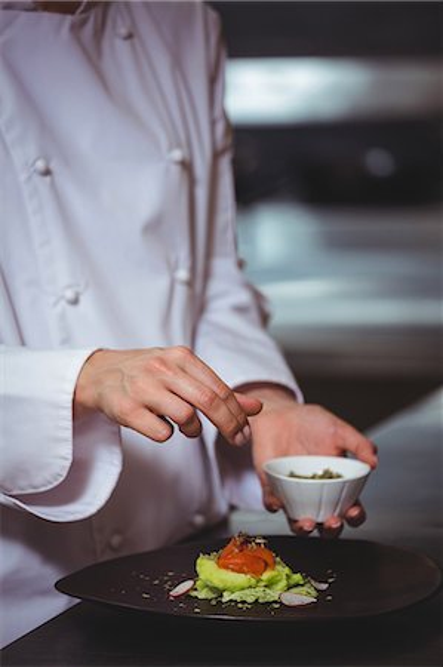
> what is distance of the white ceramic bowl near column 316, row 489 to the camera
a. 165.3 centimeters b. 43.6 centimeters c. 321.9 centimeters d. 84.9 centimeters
a
